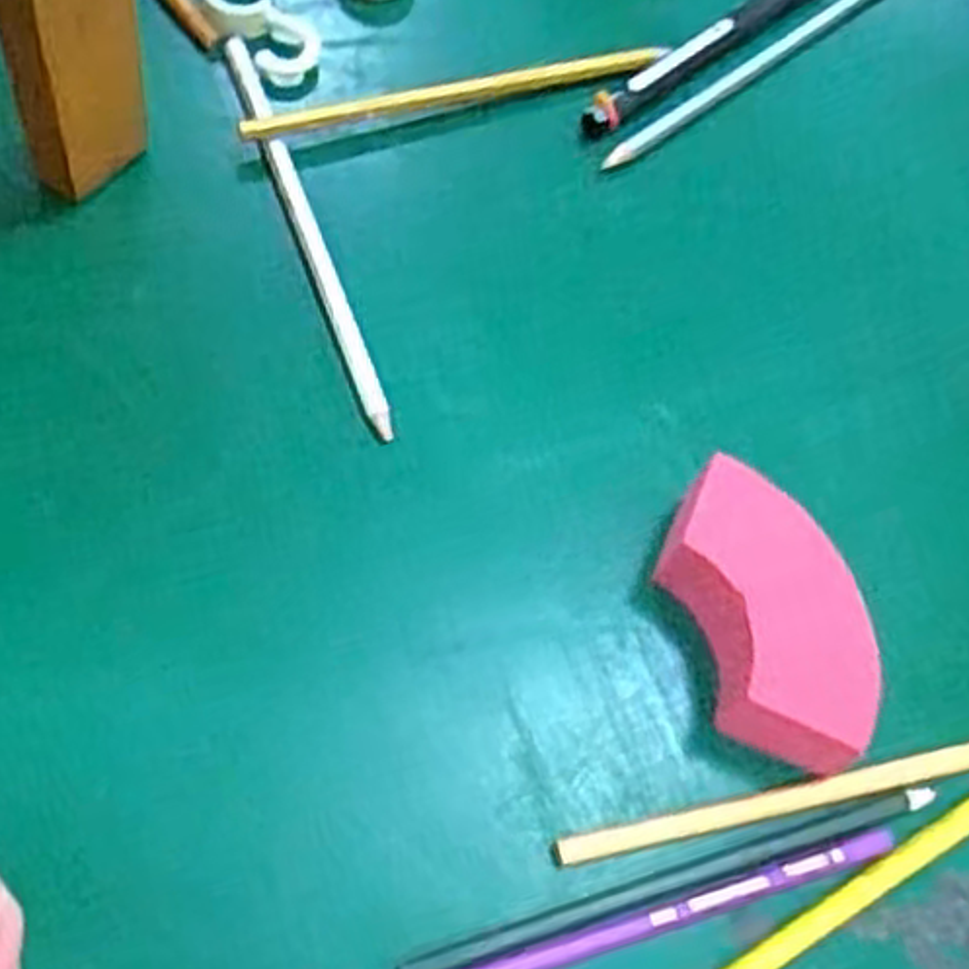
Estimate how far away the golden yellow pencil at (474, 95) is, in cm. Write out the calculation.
Edge pixels: (239, 132), (656, 58)
Real span across the view ≈ 15.7 cm
Span in pixels = √((656 - 239)² + (132 - 58)²) = 424 px
Focal length ≈ 1320 px
Depth = focal length × real span / span in pixels = 1320 × 15.7 / 424 = 48.9 cm
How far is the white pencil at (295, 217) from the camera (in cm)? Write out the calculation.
Edge pixels: (226, 38), (389, 443)
Real span across the view ≈ 15.5 cm
Span in pixels = √((389 - 226)² + (443 - 38)²) = 437 px
Depth = focal length × real span / span in pixels = 1320 × 15.5 / 437 = 46.8 cm
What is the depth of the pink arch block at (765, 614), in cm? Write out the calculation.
Edge pixels: (710, 458), (843, 771)
Real span across the view ≈ 10.3 cm
Span in pixels = √((843 - 710)² + (771 - 458)²) = 340 px
Depth = focal length × real span / span in pixels = 1320 × 10.3 / 340 = 40.0 cm
